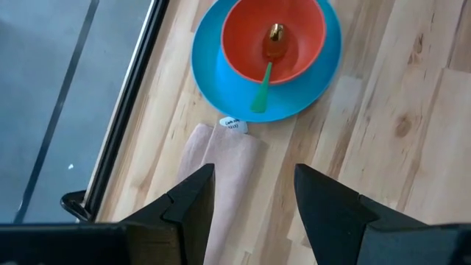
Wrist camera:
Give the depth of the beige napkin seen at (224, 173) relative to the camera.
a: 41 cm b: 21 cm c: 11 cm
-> a: 41 cm
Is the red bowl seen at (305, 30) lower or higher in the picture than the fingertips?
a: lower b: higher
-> b: higher
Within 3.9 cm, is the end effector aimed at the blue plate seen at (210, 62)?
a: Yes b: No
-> b: No
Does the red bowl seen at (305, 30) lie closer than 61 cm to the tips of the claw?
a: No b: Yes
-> b: Yes
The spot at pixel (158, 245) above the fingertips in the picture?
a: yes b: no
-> b: no
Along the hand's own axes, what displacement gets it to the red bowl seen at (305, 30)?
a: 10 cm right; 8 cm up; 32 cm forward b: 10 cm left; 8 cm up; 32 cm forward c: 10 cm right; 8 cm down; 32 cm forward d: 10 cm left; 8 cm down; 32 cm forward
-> a: 10 cm right; 8 cm up; 32 cm forward
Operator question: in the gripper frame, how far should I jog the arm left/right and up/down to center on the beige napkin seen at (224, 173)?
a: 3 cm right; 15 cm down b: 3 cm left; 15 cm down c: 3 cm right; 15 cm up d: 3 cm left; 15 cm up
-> b: 3 cm left; 15 cm down
